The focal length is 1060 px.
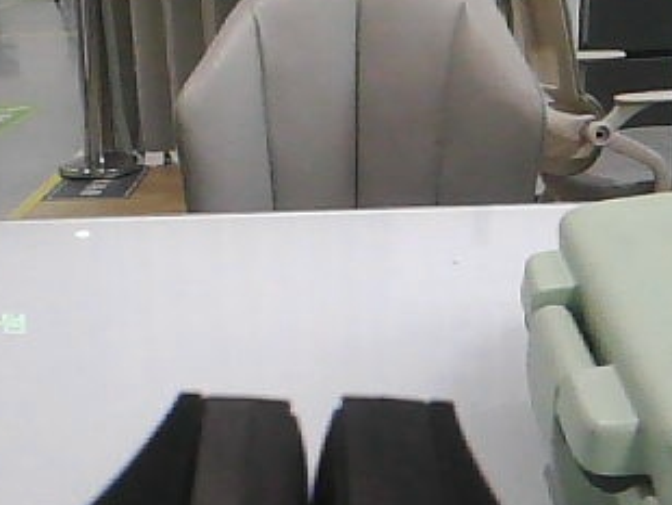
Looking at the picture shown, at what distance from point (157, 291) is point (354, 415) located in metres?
0.668

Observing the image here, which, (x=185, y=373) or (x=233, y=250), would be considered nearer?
(x=185, y=373)

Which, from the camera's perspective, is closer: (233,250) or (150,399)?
(150,399)

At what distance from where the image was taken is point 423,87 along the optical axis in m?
1.452

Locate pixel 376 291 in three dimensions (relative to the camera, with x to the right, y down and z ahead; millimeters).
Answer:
(28, 28, 755)

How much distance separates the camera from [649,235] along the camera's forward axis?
512 mm

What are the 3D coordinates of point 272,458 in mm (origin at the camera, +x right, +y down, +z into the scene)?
(-6, 20, 103)

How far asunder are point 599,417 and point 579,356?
0.201 feet

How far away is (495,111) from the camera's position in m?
1.383

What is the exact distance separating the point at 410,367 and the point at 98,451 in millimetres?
191

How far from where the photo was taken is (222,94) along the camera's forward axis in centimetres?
140.5

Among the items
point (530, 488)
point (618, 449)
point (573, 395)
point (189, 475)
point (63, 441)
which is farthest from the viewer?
point (63, 441)

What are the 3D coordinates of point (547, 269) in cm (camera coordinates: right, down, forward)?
(10.3, 0.8, 52.2)

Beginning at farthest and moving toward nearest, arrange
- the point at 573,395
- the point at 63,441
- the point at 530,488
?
the point at 63,441 → the point at 530,488 → the point at 573,395

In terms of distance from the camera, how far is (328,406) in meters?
0.585

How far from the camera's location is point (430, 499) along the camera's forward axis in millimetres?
95

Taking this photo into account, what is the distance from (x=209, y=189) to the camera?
1406 mm

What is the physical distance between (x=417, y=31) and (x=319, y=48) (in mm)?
137

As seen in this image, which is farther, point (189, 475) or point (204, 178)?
point (204, 178)

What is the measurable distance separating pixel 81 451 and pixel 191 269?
0.274 metres

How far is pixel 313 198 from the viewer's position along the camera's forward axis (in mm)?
1498

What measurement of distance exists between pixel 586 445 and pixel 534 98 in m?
1.013

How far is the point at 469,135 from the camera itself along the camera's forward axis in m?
1.411
